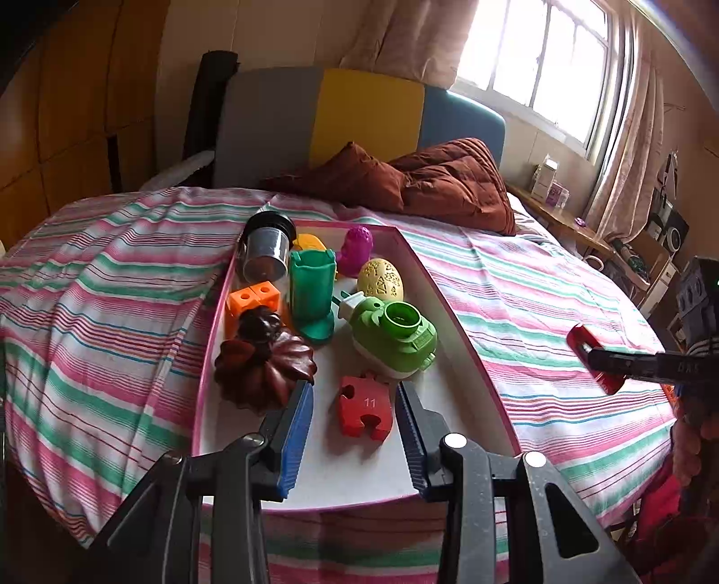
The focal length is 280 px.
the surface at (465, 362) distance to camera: 204 millimeters
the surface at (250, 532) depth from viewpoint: 44 millimeters
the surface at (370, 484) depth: 142 millimeters
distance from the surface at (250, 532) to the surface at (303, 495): 103 millimeters
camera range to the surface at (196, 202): 407 millimeters
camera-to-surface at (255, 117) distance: 780 millimeters
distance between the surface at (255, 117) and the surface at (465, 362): 1053 millimeters
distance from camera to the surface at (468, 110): 794 millimeters
